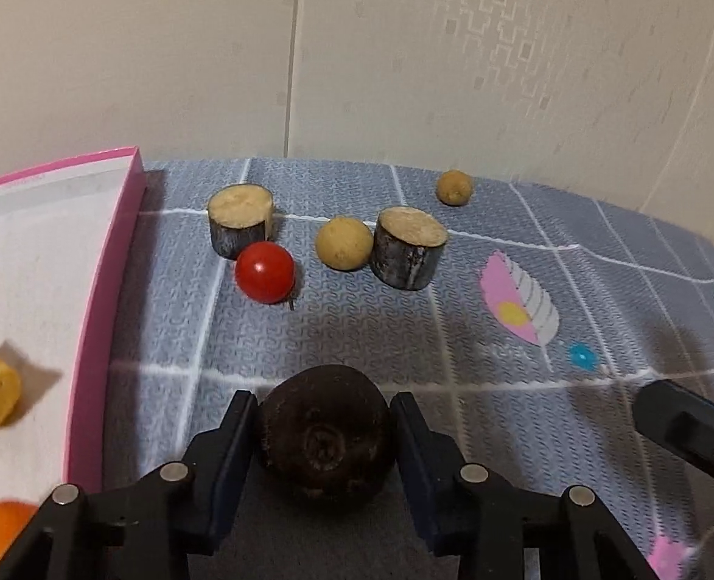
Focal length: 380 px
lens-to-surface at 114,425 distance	11.1 centimeters.
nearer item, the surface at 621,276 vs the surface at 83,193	The surface at 83,193.
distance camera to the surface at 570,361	17.0 centimeters.
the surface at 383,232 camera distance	17.2 centimeters.
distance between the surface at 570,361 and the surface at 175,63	30.4 centimeters.
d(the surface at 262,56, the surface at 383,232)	15.5 centimeters.
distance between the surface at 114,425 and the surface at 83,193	16.8 centimeters.
